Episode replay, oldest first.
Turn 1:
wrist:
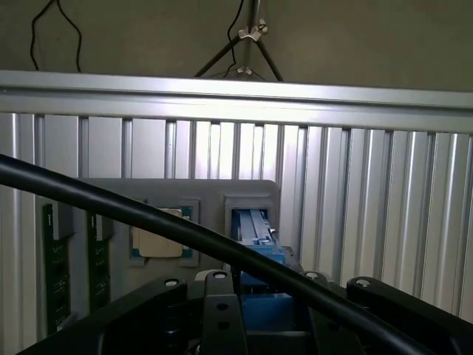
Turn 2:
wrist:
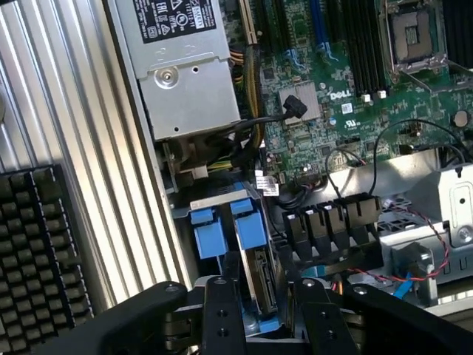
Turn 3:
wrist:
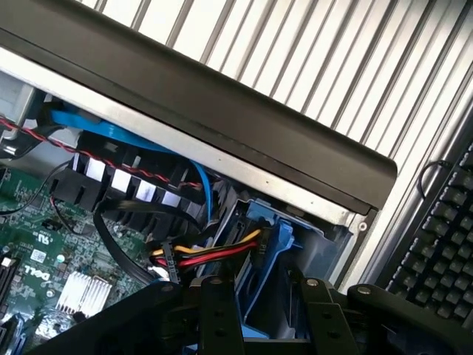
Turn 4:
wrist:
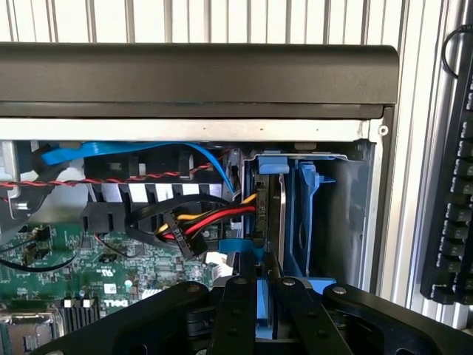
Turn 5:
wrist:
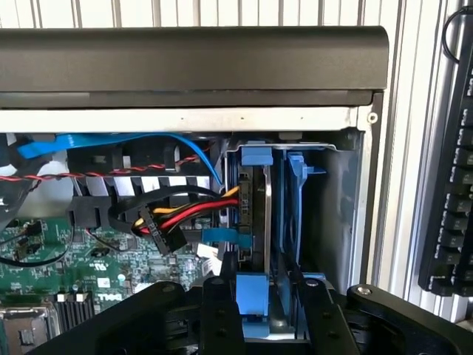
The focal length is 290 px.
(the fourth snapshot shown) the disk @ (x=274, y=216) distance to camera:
0.174 m
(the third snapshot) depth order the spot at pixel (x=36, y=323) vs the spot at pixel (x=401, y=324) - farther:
The spot at pixel (x=36, y=323)
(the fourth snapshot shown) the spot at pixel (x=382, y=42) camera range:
0.301 m
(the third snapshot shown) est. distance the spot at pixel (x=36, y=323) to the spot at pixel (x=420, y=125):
0.488 m
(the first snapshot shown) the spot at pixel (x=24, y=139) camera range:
0.258 m
